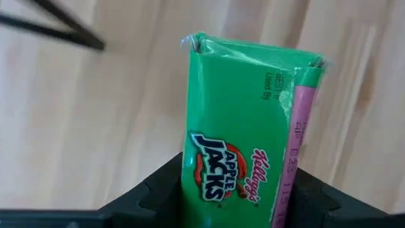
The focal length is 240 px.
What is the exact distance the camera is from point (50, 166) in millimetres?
258

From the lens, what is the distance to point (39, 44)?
25.1 centimetres

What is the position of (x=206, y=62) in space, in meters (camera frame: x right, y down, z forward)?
(0.001, -0.014, 0.066)

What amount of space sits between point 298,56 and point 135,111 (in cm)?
22.1

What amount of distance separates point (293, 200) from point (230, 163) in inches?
0.93

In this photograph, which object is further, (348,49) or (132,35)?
(348,49)

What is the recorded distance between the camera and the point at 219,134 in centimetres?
6.8

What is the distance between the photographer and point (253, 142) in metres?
0.067

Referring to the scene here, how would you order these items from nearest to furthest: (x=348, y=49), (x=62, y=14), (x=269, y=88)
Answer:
(x=269, y=88), (x=62, y=14), (x=348, y=49)

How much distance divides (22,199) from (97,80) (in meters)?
0.152

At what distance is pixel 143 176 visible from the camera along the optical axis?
267 mm

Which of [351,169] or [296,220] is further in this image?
[351,169]

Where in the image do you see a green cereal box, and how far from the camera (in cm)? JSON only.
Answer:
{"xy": [242, 157], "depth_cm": 6.8}

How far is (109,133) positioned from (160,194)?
215 millimetres

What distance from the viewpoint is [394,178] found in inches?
11.59

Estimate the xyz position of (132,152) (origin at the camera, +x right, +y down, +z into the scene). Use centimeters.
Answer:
(-7.6, 4.3, 26.5)

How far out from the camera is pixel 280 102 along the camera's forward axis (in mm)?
64

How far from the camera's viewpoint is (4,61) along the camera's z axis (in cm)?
24.9
